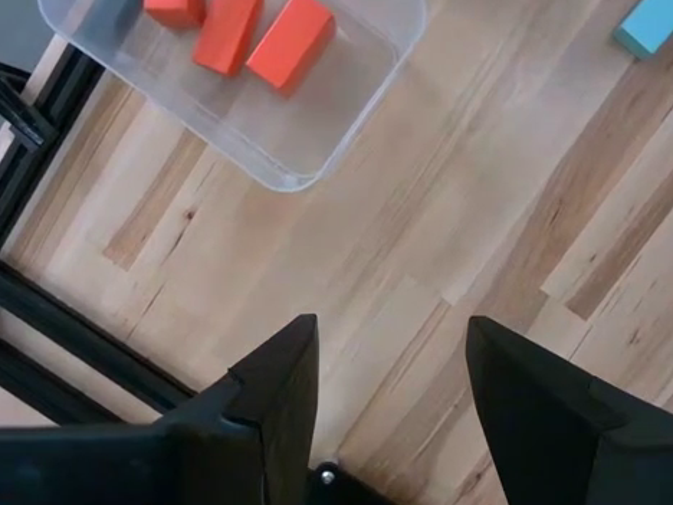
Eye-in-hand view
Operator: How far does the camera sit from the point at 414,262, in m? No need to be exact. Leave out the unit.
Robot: 0.35
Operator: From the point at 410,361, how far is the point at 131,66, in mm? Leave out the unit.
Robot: 303
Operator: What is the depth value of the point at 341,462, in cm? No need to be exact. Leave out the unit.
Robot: 37
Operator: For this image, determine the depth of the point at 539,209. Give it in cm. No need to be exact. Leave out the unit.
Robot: 34
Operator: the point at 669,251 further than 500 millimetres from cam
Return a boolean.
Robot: False
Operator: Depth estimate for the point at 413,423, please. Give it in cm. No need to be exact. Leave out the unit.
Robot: 36
